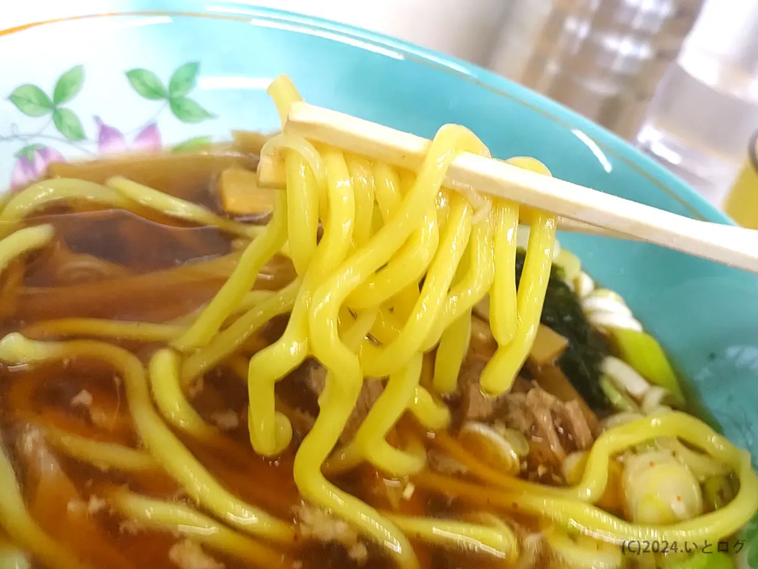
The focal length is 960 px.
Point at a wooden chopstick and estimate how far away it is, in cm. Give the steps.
Location: (566, 224)
Opposite edges: (260, 170), (636, 239)
Size in the image = sqrt((636 - 260)**2 + (239 - 170)**2) = 382 px
Actual size ~ 7.0 cm
Depth = focal length * actual size / size in the image = 960 * 7.0 / 382 = 17.6 cm
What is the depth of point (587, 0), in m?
0.287
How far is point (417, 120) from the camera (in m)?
0.255
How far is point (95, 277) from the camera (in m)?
0.218
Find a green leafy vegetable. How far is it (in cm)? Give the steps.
Location: (577, 337)
Opposite edges: (520, 249), (606, 411)
Size in the image = sqrt((606 - 520)**2 + (411 - 249)**2) = 183 px
Actual size ~ 4.6 cm
Depth = focal length * actual size / size in the image = 960 * 4.6 / 183 = 24.1 cm
